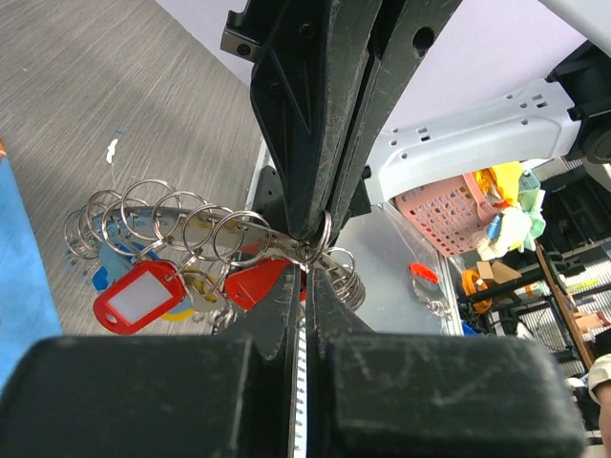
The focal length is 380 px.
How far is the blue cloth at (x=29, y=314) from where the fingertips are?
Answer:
197 mm
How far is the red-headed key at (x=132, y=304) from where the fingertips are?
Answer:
72 mm
